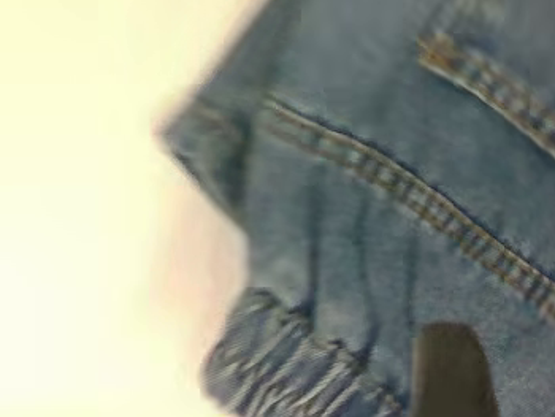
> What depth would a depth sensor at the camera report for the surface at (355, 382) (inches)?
About 12 inches.
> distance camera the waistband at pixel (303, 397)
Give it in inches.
About 12 inches.
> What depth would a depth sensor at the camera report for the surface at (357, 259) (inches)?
About 12 inches.
